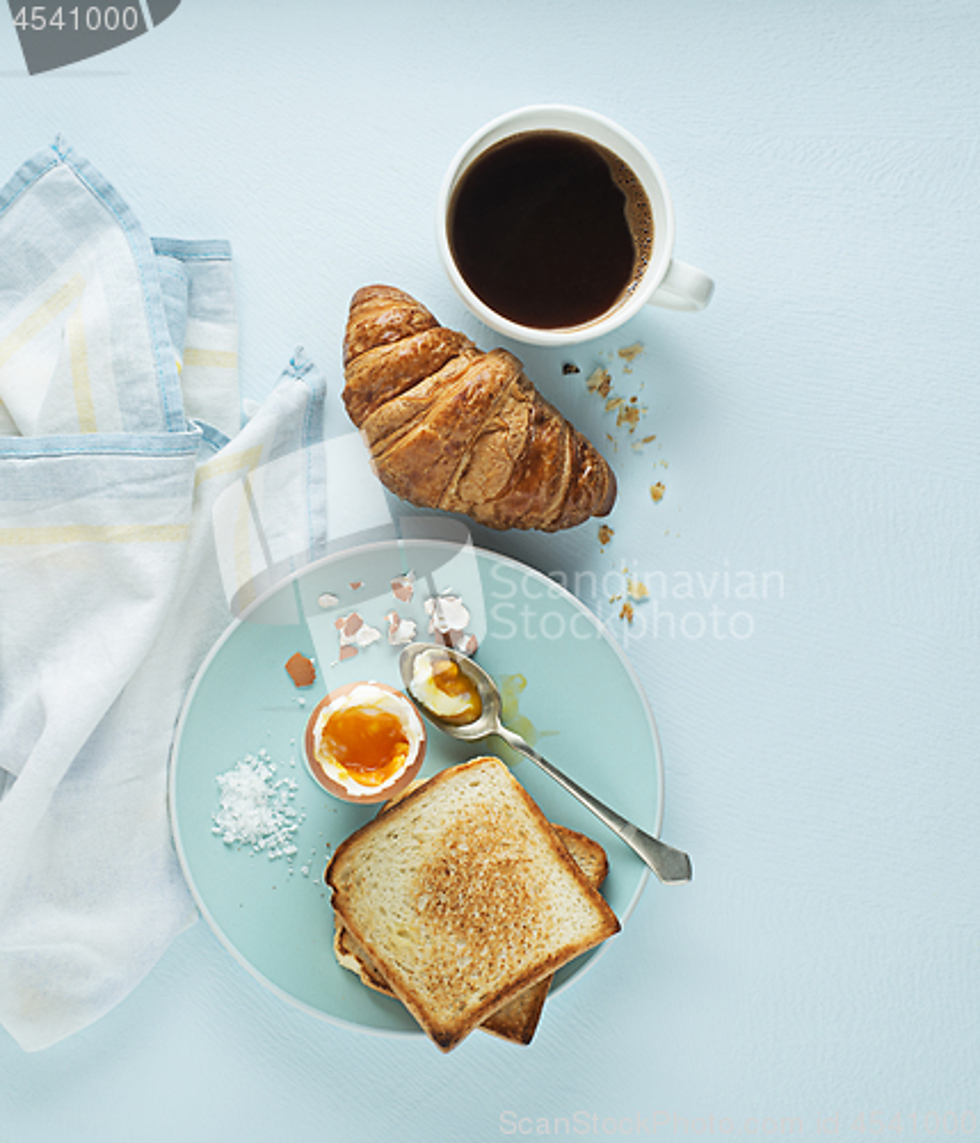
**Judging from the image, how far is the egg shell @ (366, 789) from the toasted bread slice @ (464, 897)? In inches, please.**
2.2in.

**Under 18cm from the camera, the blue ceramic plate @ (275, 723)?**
No.

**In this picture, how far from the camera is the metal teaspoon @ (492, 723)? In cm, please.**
40.2cm.

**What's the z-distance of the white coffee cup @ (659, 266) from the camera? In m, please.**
0.367m.

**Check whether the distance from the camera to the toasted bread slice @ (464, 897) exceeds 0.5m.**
No.

